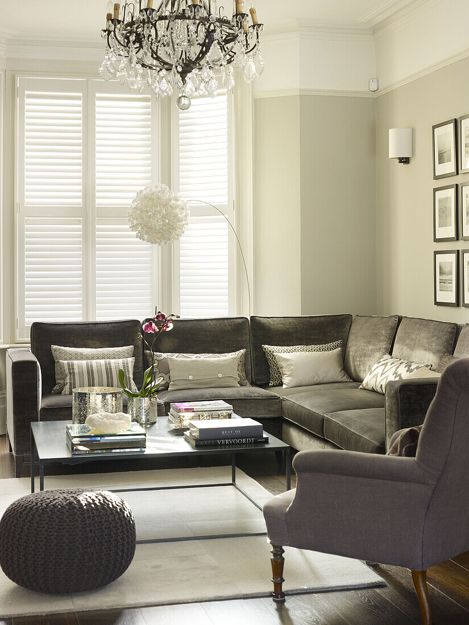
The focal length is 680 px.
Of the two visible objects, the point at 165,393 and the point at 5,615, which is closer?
the point at 5,615

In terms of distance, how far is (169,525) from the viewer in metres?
3.16

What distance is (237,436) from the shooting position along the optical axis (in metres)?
3.02

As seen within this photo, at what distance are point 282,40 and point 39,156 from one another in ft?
6.78

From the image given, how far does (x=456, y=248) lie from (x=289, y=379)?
1391 mm

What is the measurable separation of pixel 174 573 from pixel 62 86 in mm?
3997

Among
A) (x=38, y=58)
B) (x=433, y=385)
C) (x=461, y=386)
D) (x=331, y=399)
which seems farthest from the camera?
(x=38, y=58)

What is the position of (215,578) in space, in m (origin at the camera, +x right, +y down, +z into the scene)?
(-0.07, 0.99, 2.55)

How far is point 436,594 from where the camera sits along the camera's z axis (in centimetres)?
244

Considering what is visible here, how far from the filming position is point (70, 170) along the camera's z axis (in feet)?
17.5

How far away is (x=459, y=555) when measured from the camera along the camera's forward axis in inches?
111

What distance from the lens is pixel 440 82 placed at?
4508 millimetres

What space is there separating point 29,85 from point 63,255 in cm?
133

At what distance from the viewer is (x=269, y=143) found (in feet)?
17.6

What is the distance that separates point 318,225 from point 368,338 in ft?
3.57

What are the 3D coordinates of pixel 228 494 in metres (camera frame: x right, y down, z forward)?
(-0.03, 0.97, 3.64)

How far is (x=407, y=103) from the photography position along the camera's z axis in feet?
16.1

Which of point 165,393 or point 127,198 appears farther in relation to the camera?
point 127,198

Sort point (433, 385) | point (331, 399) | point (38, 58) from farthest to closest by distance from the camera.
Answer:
point (38, 58) → point (331, 399) → point (433, 385)

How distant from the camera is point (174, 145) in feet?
17.8

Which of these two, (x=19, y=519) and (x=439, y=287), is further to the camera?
(x=439, y=287)

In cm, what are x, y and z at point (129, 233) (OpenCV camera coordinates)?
(-83, -63, 543)

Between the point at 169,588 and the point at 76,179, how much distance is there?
12.0 ft
